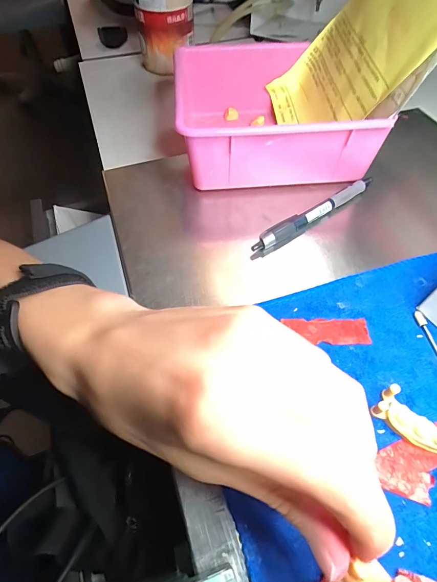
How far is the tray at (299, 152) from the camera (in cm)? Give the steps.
Opposite edges: (176, 130), (396, 116)
Real size across the view: about 20.9 cm
Size in pixels = sqrt((396 - 176)^2 + (130 - 116)^2) = 220 px
Focal length: about 340 px
Distance = focal length * real size / size in pixels = 340 * 20.9 / 220 = 32.3 cm
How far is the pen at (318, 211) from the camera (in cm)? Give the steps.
Opposite edges: (250, 249), (371, 180)
Real size across the view: about 11.9 cm
Size in pixels = sqrt((371 - 250)^2 + (249 - 180)^2) = 139 px
Distance = focal length * real size / size in pixels = 340 * 11.9 / 139 = 29.1 cm
